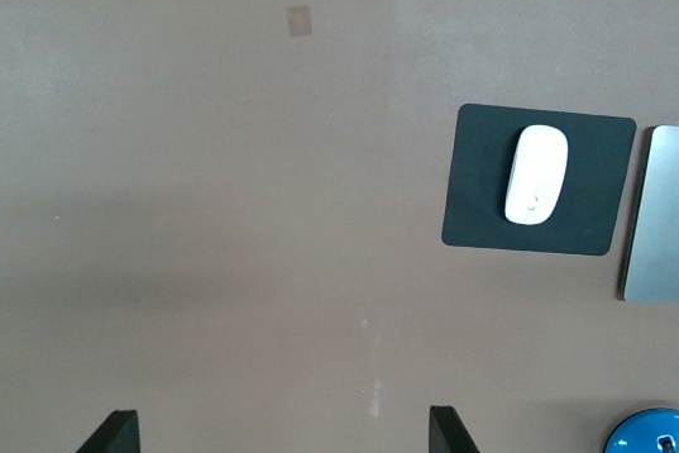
Does the mouse measure wider than 0.03 m across?
yes
distance camera the mouse
(in metres)
0.527 m
How long does the mouse measure from end to end, in metres?
0.110 m
